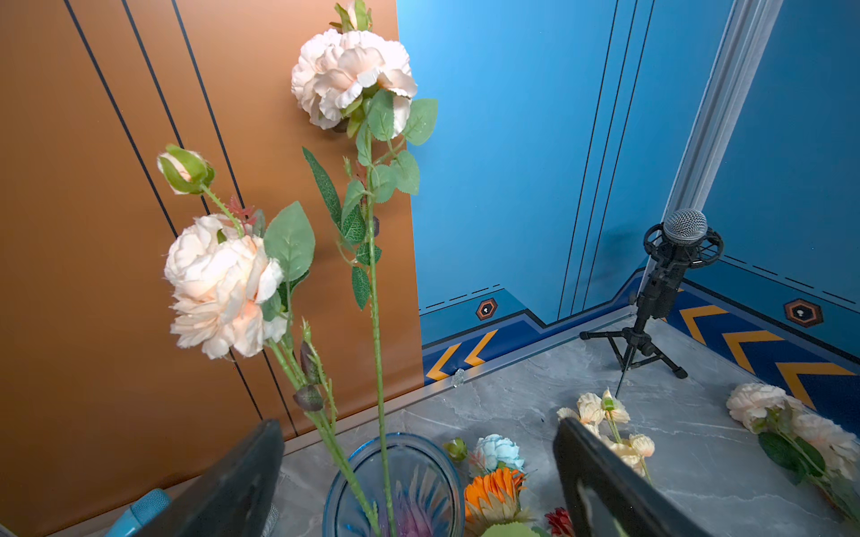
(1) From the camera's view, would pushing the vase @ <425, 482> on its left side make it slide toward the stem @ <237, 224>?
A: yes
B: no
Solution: B: no
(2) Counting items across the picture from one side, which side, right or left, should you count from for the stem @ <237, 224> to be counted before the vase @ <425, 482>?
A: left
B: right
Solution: A: left
